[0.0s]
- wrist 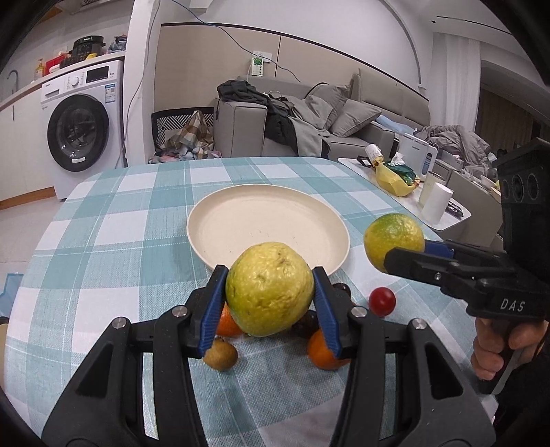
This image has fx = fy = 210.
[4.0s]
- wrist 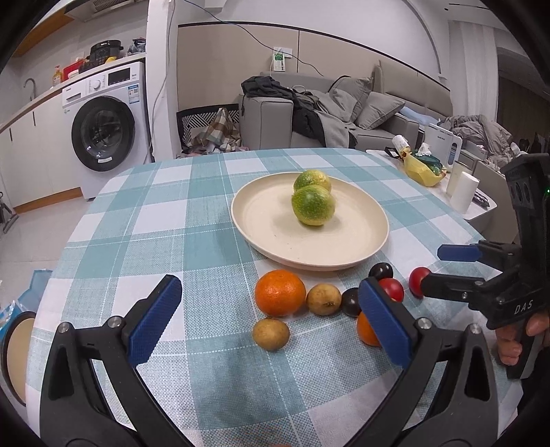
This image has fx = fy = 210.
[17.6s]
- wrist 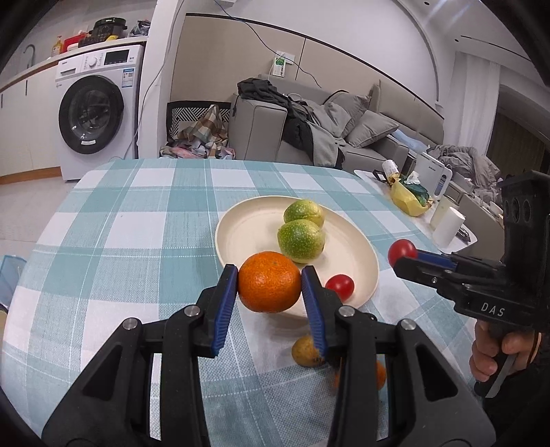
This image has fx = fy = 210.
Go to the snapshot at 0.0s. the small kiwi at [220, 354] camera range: 14.1 cm
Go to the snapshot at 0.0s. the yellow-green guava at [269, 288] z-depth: 9.3 cm
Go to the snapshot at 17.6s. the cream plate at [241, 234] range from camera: 30.1 cm
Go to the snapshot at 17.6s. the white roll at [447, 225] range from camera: 58.7 cm
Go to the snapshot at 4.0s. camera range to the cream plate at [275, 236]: 28.5 cm
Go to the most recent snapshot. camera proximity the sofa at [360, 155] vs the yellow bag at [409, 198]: The yellow bag
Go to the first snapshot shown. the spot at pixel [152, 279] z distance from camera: 22.1 cm
